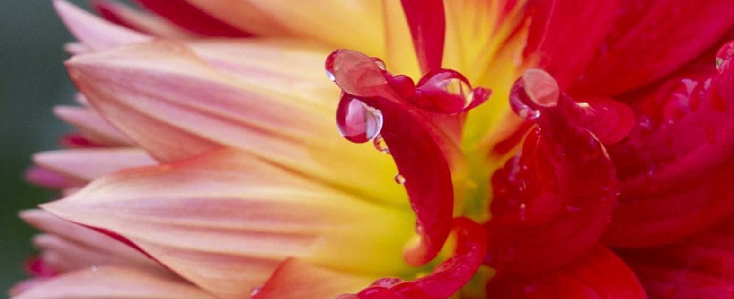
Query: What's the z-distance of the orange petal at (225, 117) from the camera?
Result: 4.5 in
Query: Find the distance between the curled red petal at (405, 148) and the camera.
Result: 3.9 in
